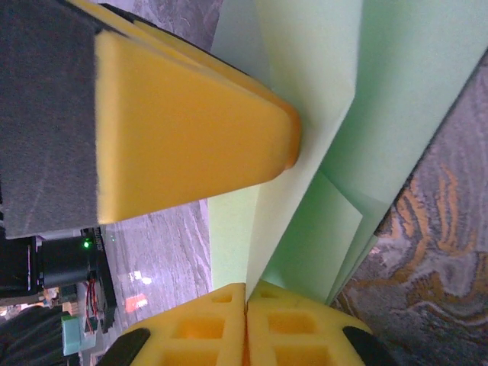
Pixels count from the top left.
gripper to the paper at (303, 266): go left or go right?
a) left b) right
b) right
